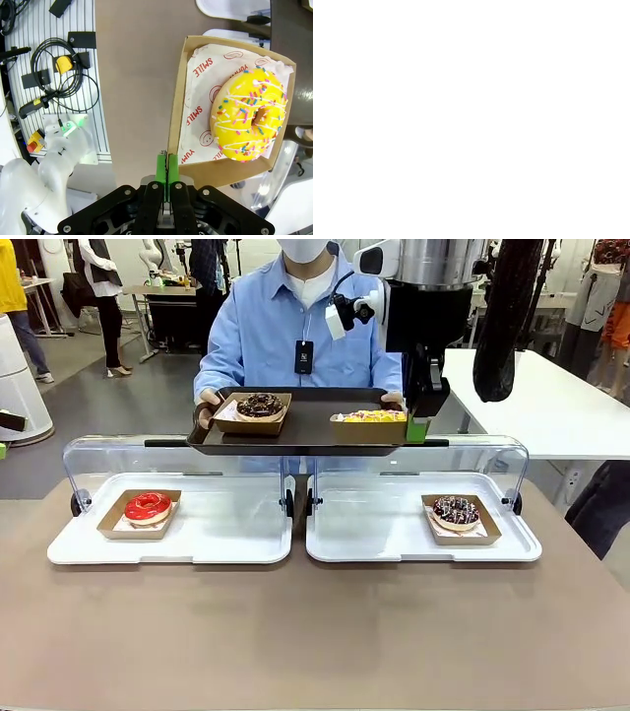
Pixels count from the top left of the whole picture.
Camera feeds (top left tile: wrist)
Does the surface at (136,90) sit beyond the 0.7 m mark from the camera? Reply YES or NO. NO
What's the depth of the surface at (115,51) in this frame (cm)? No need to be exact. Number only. 42
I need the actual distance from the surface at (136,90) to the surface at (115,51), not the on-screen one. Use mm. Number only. 116
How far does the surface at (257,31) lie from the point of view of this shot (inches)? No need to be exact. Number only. 13
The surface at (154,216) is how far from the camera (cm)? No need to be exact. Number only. 8
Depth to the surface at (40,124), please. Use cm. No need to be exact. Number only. 67
